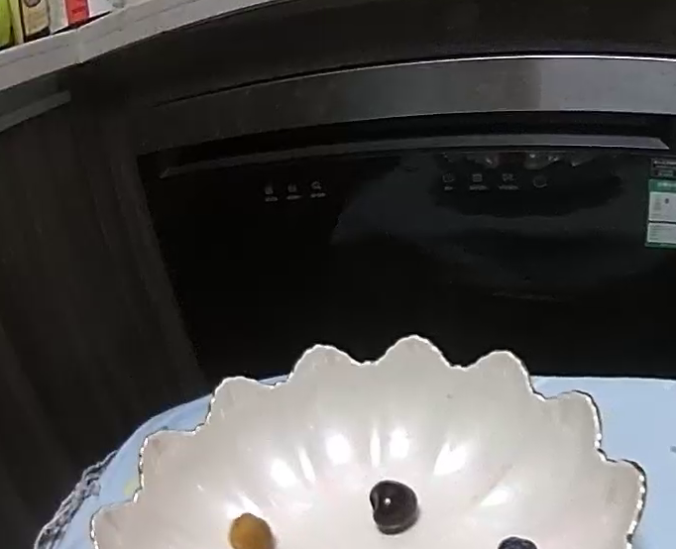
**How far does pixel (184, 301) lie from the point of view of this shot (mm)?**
About 741 mm.

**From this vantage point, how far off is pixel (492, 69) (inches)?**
About 19.0 in.

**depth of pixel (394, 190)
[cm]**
About 57.2 cm.

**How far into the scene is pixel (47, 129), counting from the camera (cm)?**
About 59.8 cm.

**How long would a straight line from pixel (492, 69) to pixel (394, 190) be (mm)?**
About 148 mm.

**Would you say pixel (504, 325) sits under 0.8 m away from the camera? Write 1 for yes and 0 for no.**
1

